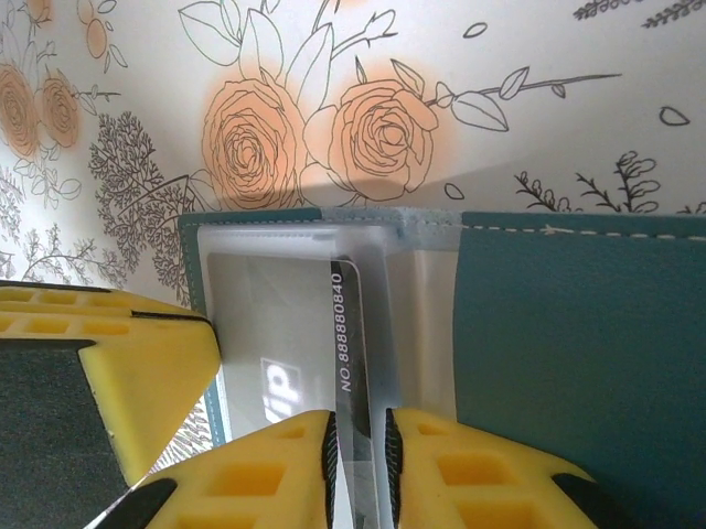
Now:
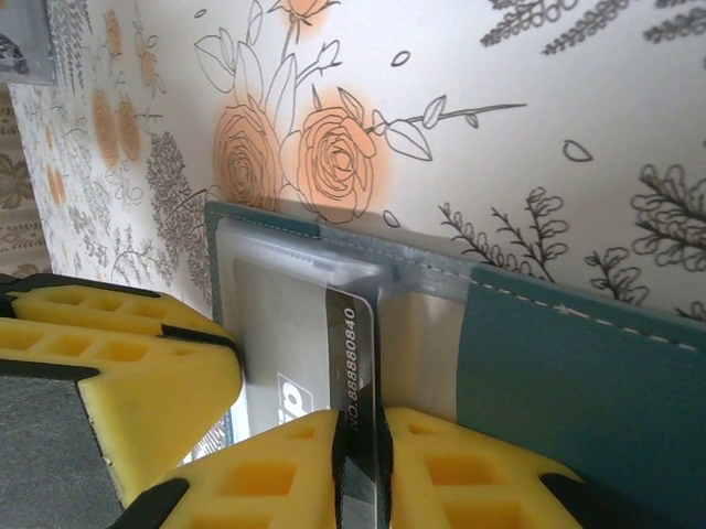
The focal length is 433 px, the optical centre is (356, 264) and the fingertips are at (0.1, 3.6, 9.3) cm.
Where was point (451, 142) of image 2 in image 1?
[533, 112]
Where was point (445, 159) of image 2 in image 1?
[524, 129]
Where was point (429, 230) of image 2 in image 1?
[501, 200]
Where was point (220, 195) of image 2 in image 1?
[210, 180]
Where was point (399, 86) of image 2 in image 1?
[472, 58]
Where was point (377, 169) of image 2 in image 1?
[439, 141]
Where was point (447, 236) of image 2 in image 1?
[522, 204]
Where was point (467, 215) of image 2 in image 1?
[547, 182]
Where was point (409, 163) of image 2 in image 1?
[480, 135]
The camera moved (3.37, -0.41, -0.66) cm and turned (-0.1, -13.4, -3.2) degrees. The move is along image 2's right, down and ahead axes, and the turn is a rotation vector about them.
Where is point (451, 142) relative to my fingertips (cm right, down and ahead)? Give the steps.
In image 1: (533, 112)
Lens distortion: small
With the camera's turn undone = (533, 112) rotated by (0.1, 13.4, 3.2) degrees = (677, 104)
Shift in x = 677 - 451 = 226 px
Pixels from centre = 677 - 356 = 321 px
Depth = (focal length * move right - pixels from centre * move ahead) / shift = (433 * 3.37 - 321 * (-0.66)) / 226 = (1459.21 - (-211.86)) / 226 = 1671.07 / 226 = 7.4 cm
Right of the camera = (x - centre x) * depth / focal length = (451 - 356) * 7.4 / 433 = 1.6 cm
Down from the camera = (y - centre y) * depth / focal length = (142 - 264) * 7.4 / 433 = -2.1 cm
Offset = (right, down, depth) - fingertips = (1.6, -2.1, 7.4) - (0.1, 3.6, 9.3) = (1.5, -5.7, -1.9) cm
If I closed now, would that point be between the fingertips? no
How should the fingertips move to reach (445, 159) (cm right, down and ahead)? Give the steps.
In image 1: (524, 129)
Lens distortion: small
With the camera's turn undone = (524, 129) rotated by (0.1, 13.4, 3.2) degrees = (664, 124)
Shift in x = 664 - 445 = 219 px
Pixels from centre = 664 - 356 = 308 px
Depth = (focal length * move right - pixels from centre * move ahead) / shift = (433 * 3.37 - 308 * (-0.66)) / 219 = (1459.21 - (-203.28)) / 219 = 1662.49 / 219 = 7.6 cm
Right of the camera = (x - centre x) * depth / focal length = (445 - 356) * 7.6 / 433 = 1.6 cm
Down from the camera = (y - centre y) * depth / focal length = (159 - 264) * 7.6 / 433 = -1.8 cm
Offset = (right, down, depth) - fingertips = (1.6, -1.8, 7.6) - (0.1, 3.6, 9.3) = (1.5, -5.4, -1.7) cm
If I closed now, would that point be between the fingertips? no
